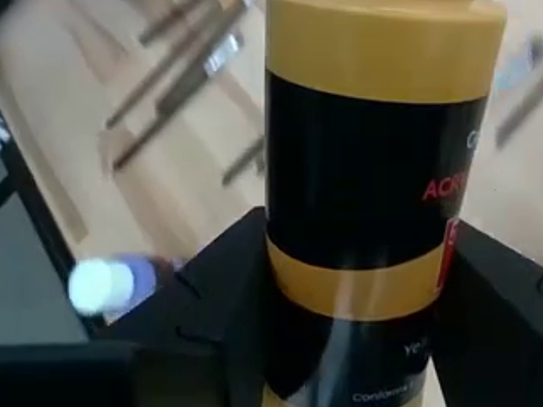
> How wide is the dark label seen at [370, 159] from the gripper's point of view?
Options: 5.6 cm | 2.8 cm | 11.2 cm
2.8 cm
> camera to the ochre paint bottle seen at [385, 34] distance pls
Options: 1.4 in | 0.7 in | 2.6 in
2.6 in
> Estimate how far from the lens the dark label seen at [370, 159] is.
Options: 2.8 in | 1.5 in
2.8 in
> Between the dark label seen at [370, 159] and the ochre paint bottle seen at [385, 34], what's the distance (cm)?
1.6 cm
